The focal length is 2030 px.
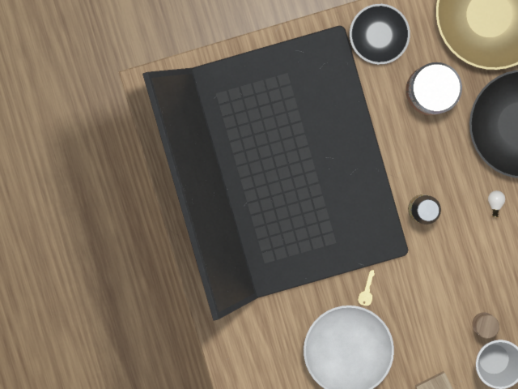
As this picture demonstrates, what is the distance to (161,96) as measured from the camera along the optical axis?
9.316ft

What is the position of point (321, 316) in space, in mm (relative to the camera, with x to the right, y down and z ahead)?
(93, 180, 2999)

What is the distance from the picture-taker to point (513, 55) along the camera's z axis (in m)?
3.000

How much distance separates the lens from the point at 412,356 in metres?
3.039

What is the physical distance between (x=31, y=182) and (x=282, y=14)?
22.69 inches

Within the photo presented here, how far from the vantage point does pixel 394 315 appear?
303.8 cm

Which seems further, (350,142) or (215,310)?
(350,142)

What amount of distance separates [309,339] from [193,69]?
436 millimetres

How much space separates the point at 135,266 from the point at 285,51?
97.3 cm

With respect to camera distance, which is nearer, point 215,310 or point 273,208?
point 215,310

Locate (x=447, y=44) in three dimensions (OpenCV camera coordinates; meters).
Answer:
(0.277, -0.220, 2.970)

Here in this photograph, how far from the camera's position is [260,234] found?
3.023 metres

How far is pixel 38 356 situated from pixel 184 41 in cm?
66.4

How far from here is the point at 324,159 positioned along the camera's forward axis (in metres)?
3.023

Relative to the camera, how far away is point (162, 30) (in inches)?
152.68

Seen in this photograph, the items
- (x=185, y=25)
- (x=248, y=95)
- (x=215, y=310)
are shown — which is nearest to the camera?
(x=215, y=310)

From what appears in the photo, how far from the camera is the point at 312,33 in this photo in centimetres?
302.1
